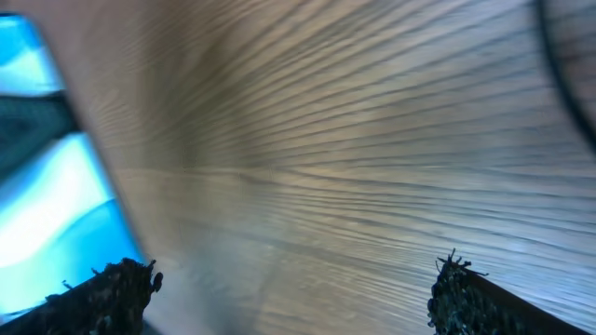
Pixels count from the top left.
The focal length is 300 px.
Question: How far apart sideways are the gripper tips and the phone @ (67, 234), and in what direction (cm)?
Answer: 11.8 cm left

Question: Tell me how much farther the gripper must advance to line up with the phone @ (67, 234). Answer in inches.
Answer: about 2.1 in

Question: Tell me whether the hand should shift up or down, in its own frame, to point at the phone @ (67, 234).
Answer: down

